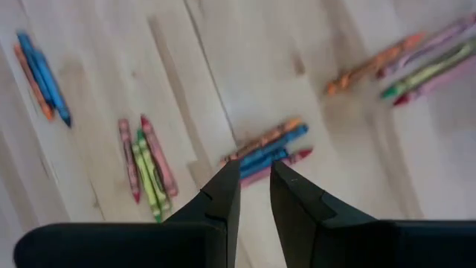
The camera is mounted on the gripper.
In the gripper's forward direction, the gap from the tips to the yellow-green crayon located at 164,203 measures 0.12 meters.
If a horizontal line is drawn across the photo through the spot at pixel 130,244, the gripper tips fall above it.
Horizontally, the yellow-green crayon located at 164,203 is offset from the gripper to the left.
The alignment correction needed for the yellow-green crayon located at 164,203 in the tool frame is 0.09 meters to the left and 0.10 meters down.
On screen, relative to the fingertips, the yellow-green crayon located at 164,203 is lower.
